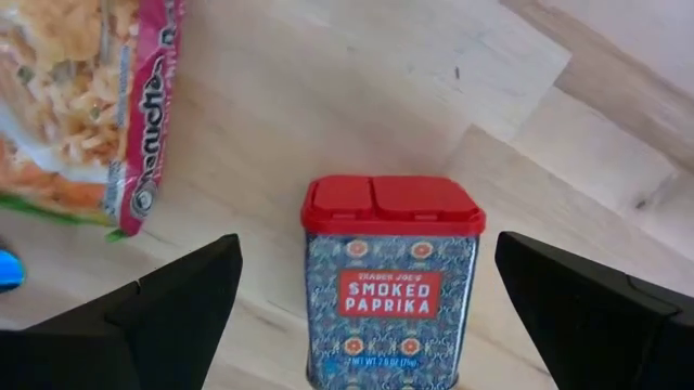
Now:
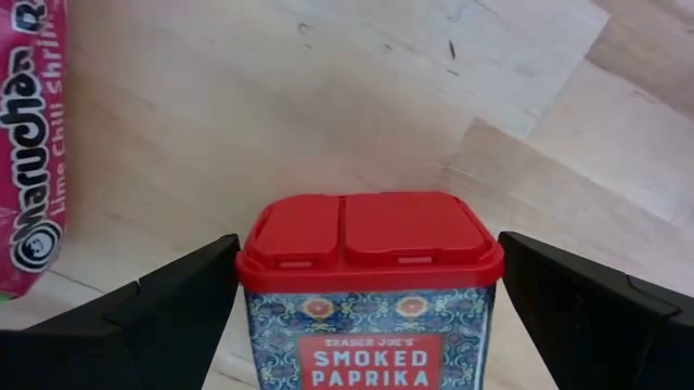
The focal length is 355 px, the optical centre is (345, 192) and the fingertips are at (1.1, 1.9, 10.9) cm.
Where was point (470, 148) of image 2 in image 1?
[467, 147]
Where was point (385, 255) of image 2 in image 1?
[405, 213]
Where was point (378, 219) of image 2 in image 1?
[399, 191]
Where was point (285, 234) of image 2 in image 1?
[335, 197]
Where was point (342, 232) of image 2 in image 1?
[374, 197]
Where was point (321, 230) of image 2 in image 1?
[360, 195]
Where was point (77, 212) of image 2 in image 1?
[165, 179]
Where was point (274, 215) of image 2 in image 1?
[322, 186]
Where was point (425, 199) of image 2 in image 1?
[433, 181]
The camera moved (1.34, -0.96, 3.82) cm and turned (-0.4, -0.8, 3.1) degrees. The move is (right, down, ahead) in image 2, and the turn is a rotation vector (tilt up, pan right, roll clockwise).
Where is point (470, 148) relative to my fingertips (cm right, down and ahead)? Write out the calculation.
Match in image 1: (467, 147)
Lens distortion: small, but the shift is too small to rely on once the turn is undone
Estimated depth: about 11.9 cm
Right of the camera = (x - centre x) * depth / focal length = (470 - 345) * 11.9 / 355 = 4.2 cm
Down from the camera = (y - centre y) * depth / focal length = (148 - 192) * 11.9 / 355 = -1.5 cm
From the fingertips = (right, down, depth) - fingertips = (4.2, -1.5, 11.9) - (1.1, 1.9, 10.9) = (3.1, -3.4, 1.0) cm
Between the fingers? no
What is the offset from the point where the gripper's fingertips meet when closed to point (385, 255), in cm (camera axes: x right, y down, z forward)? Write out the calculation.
Match in image 1: (405, 213)
Lens distortion: small
Corrected for the turn = (405, 213) rotated by (0.4, 0.8, -3.1) degrees = (411, 207)
Shift in y = 207 - 255 = -48 px
Pixels from centre = 207 - 192 = 15 px
Depth = (focal length * move down - pixels from centre * move ahead) / shift = (355 * (-0.96) - 15 * 3.82) / (-48) = (-340.8 - 57.3) / (-48) = -398.1 / (-48) = 8.3 cm
Right of the camera = (x - centre x) * depth / focal length = (385 - 345) * 8.3 / 355 = 0.9 cm
Down from the camera = (y - centre y) * depth / focal length = (255 - 192) * 8.3 / 355 = 1.5 cm
From the fingertips = (right, down, depth) - fingertips = (0.9, 1.5, 8.3) - (1.1, 1.9, 10.9) = (-0.2, -0.4, -2.6) cm
Between the fingers? maybe
